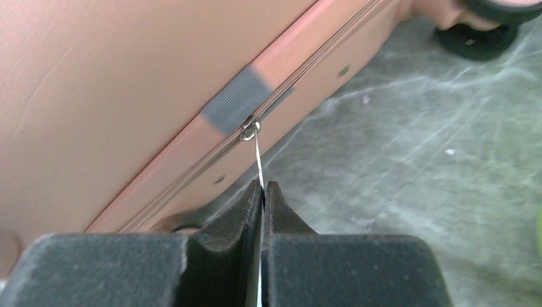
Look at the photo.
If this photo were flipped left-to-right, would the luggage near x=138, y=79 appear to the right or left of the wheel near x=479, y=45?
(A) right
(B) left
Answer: (A)
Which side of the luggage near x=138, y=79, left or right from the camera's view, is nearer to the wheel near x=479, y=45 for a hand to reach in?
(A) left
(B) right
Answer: (B)
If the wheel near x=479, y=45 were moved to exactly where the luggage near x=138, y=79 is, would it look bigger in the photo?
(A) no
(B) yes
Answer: (B)
